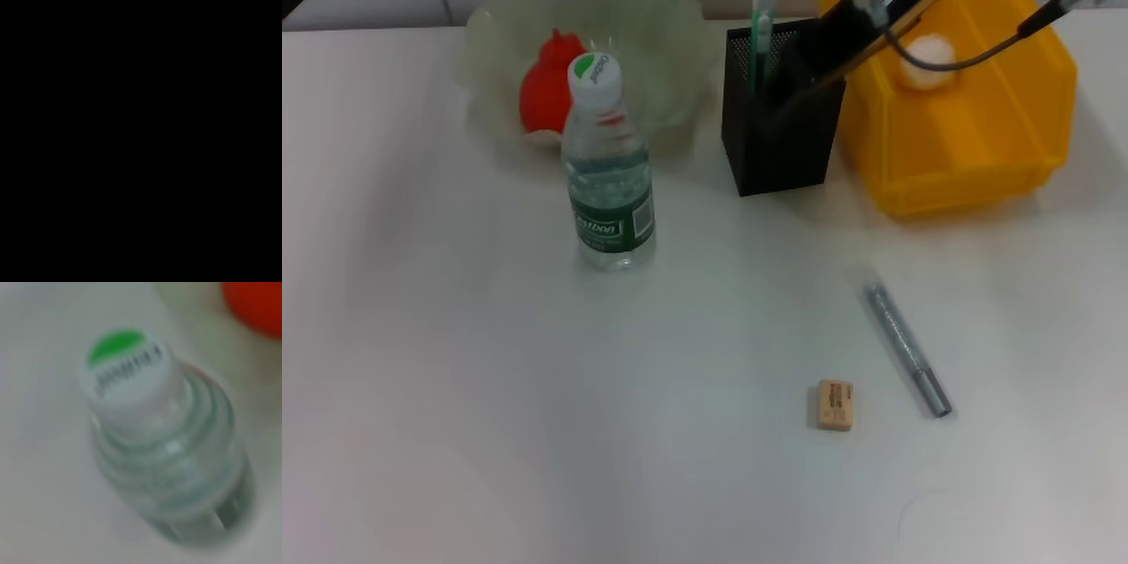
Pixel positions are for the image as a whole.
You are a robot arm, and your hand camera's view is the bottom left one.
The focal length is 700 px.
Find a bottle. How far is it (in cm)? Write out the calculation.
Position in the image: (163, 445)
Endpoints: (114, 487), (215, 381)
Size in pixels = √((215 - 114)² + (487 - 381)²) = 146 px
Actual size ≈ 5.7 cm
Depth = focal length · actual size / size in pixels = 700 · 5.7 / 146 = 27.3 cm
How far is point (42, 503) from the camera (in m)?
0.386
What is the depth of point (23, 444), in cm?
40.7
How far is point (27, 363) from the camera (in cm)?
43.3
